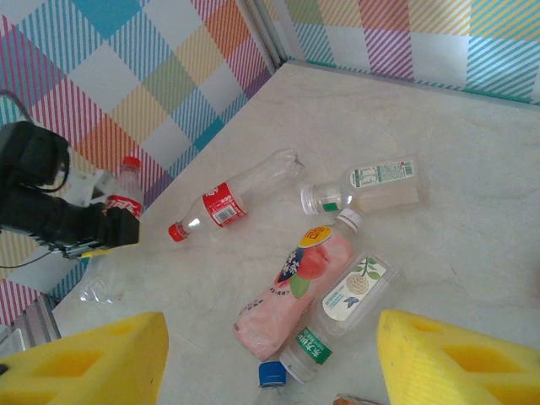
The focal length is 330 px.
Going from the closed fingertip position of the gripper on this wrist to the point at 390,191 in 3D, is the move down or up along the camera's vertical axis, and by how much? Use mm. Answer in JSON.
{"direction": "up", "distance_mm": 51}

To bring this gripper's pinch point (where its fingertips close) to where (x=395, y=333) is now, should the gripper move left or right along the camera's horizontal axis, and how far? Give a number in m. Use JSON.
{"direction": "right", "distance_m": 0.030}

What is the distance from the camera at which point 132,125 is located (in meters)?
0.645

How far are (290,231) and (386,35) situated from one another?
36.2 centimetres

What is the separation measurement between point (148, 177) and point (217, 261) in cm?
30.1

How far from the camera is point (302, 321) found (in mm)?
377

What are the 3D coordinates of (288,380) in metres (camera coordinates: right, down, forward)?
(0.025, 0.202, 0.377)

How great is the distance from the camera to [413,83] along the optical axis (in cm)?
56.9

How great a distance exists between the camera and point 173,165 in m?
0.745

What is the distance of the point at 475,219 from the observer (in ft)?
1.293

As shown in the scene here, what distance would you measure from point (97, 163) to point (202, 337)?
39.2 cm

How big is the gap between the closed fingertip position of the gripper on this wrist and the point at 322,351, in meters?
0.288

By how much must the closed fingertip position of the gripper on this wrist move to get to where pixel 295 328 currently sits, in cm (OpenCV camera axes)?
(3.3, 10.8, 28.6)

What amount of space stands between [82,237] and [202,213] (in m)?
0.169

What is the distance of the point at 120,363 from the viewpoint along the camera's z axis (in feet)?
0.217

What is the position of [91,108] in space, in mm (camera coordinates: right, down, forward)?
(-310, -169, 584)

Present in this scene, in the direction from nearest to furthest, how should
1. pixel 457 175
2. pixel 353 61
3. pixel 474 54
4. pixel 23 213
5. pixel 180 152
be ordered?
1. pixel 23 213
2. pixel 457 175
3. pixel 474 54
4. pixel 353 61
5. pixel 180 152

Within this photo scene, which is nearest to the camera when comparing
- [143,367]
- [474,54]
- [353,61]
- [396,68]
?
[143,367]

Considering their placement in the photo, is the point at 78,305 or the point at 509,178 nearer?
the point at 509,178

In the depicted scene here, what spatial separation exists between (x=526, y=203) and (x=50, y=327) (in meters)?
0.761

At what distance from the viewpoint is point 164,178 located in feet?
2.433

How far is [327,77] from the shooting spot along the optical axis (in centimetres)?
65.8

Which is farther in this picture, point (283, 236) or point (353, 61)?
point (353, 61)

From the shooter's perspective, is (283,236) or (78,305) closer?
(283,236)

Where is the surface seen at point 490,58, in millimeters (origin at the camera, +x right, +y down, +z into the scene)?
(312, -202, 456)

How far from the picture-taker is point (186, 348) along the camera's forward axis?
1.511 ft

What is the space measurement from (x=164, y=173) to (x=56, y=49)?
29.9cm
